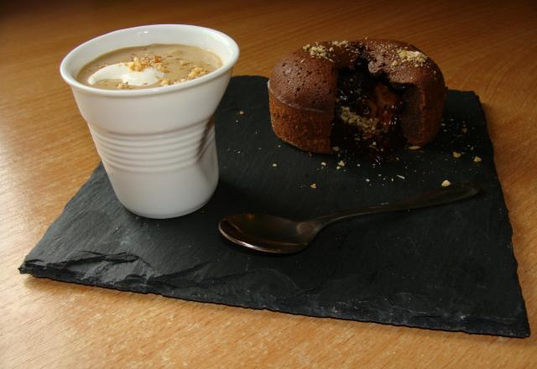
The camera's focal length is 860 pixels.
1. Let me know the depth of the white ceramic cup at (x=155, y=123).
The camera is 37.2 cm from the white ceramic cup at (x=155, y=123).
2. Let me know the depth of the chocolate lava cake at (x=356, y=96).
The camera is 47.4 cm from the chocolate lava cake at (x=356, y=96).
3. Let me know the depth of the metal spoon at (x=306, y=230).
The camera is 39.1 cm from the metal spoon at (x=306, y=230).
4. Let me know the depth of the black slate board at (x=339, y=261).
The camera is 38.2 cm from the black slate board at (x=339, y=261).
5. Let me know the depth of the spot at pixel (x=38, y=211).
The camera is 43.0 cm from the spot at pixel (x=38, y=211).
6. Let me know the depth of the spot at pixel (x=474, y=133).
The camera is 47.6 cm from the spot at pixel (x=474, y=133).
